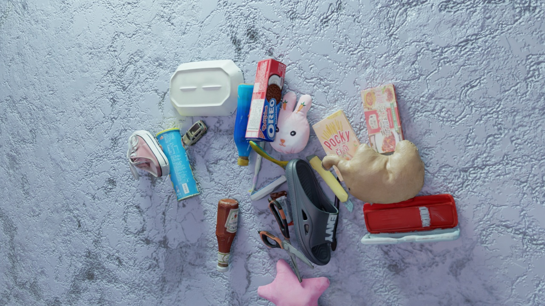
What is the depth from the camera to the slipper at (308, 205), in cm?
94.1
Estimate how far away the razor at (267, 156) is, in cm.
101.3
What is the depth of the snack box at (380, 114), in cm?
90.0
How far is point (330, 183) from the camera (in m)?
0.958
